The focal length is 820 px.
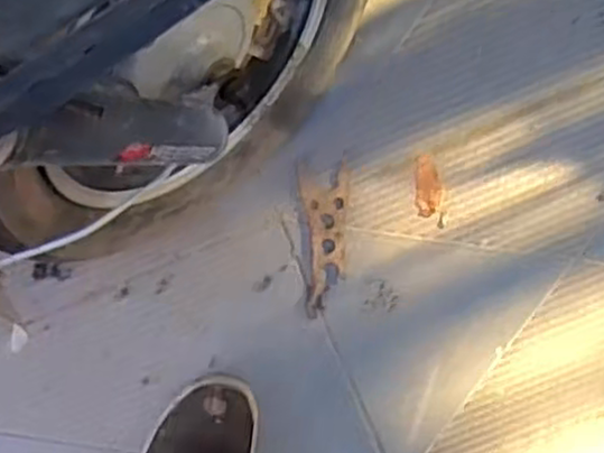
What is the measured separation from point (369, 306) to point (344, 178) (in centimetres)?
12.6

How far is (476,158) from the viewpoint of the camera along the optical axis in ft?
2.511

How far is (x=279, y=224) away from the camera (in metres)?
0.798

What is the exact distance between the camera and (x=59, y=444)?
86.4 centimetres

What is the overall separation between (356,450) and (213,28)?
1.434 feet

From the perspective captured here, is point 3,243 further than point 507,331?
No

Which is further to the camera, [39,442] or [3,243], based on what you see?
[39,442]

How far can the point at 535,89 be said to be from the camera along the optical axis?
0.750 m

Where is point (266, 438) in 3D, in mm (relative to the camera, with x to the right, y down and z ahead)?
(-35, 210, 814)

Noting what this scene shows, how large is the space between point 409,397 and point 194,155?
371 millimetres

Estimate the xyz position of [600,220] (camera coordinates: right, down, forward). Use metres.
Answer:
(0.283, -0.006, 0.752)

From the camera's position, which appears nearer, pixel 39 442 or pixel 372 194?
pixel 372 194

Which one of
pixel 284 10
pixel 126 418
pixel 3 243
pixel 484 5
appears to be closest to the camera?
pixel 3 243

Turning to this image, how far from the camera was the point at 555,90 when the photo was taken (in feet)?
2.451

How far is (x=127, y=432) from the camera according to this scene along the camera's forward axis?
84.3 cm

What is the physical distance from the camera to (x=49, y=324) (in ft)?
2.766

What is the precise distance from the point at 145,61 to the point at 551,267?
424 millimetres

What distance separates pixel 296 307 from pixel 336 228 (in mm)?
87

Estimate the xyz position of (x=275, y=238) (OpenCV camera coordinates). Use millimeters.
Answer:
(-25, 11, 800)

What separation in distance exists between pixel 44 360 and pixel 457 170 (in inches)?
17.77

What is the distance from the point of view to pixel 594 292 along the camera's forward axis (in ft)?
2.493

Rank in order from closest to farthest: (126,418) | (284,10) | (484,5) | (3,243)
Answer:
1. (3,243)
2. (284,10)
3. (484,5)
4. (126,418)

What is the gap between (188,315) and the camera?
824 mm
